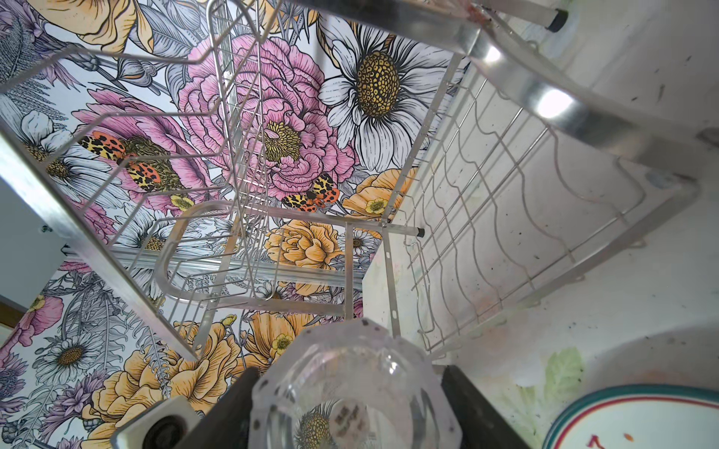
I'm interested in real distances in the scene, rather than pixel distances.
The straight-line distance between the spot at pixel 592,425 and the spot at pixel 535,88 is 0.19 metres.
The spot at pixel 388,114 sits 0.49 metres from the camera.
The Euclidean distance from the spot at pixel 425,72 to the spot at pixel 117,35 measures 0.50 metres.
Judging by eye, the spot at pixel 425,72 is 0.44 metres from the camera.
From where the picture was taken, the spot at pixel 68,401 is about 0.61 metres away.
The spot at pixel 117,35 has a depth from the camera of 0.40 metres.
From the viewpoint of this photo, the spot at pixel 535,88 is 0.09 metres away.
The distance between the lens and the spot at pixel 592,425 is 0.16 metres.
